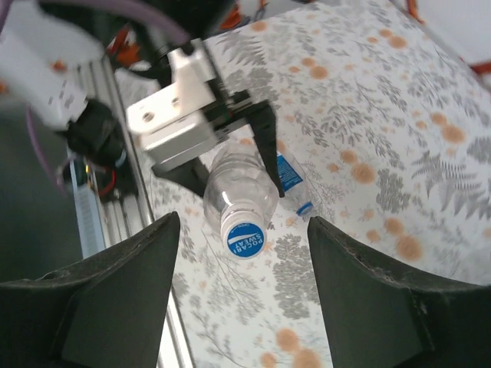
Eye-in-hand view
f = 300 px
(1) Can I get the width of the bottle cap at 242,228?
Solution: 2.9 centimetres
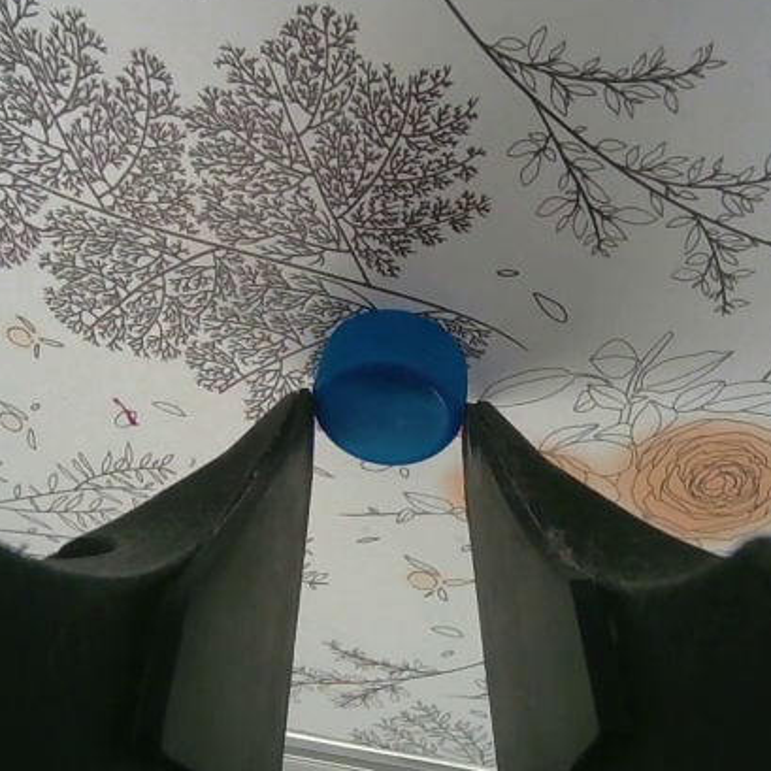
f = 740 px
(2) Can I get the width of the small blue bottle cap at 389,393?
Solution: 2.8 centimetres
